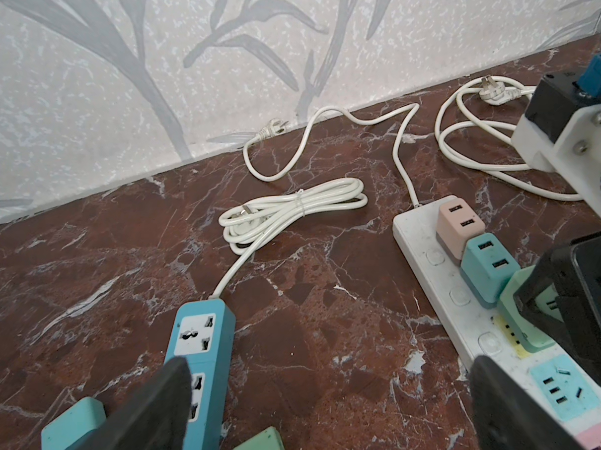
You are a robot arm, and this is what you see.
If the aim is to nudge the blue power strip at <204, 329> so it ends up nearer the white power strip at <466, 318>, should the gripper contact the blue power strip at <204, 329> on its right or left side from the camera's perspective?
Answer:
left
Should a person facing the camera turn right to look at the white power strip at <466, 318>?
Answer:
no
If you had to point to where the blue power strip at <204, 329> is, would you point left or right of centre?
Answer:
left
